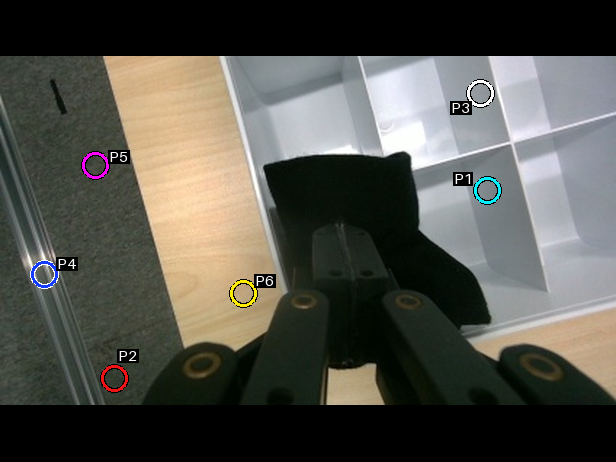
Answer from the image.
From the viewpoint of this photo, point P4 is 37.7 inches away.
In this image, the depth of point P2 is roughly 38.0 inches.
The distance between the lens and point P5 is 36.7 inches.
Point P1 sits 7.3 inches from the camera.
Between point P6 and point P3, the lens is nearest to point P3.
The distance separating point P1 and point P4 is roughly 47.5 inches.
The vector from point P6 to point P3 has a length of 7.4 inches.
